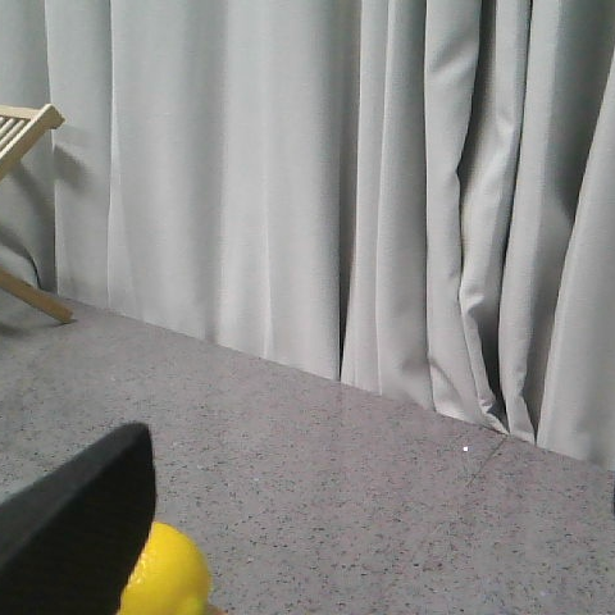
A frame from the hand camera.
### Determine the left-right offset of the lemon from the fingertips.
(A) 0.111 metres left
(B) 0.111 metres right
A

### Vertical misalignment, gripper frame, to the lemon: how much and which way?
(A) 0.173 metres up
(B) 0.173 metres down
B

